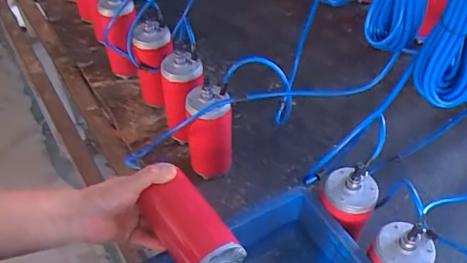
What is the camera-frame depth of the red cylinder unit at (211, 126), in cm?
80.1
